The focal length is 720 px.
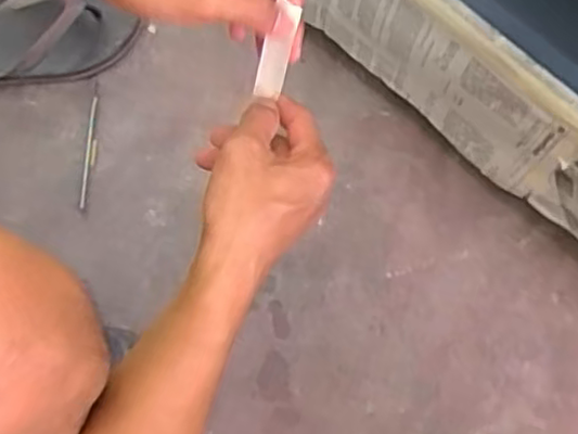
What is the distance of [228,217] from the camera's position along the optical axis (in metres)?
0.425

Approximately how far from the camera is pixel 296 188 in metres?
0.442

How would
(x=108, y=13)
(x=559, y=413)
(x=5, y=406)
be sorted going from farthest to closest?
1. (x=108, y=13)
2. (x=559, y=413)
3. (x=5, y=406)

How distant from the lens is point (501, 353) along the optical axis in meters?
0.696

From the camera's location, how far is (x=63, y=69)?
0.788 m

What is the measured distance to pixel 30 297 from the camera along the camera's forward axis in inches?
12.94

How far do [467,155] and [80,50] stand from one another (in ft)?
1.401

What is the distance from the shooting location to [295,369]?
2.284 ft

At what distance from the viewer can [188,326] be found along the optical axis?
0.417m

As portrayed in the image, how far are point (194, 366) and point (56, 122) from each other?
1.485ft

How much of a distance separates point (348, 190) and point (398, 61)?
0.462 feet

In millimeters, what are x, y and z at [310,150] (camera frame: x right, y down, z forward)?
(14, -43, 460)

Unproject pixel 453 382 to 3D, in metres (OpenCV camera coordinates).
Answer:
(0.159, 0.159, 0.688)

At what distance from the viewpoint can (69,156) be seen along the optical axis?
30.21 inches

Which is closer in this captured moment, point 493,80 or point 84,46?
point 493,80

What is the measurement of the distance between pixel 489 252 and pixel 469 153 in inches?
4.08

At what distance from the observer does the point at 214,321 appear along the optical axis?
0.419 meters

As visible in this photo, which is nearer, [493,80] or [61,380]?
[61,380]

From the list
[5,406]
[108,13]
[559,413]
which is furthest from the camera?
[108,13]

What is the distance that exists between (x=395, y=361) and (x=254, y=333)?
0.458ft

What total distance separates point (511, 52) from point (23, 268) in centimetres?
41.3

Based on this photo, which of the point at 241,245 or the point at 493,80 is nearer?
the point at 241,245

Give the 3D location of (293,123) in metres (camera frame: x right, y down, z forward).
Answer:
(0.003, -0.062, 0.475)
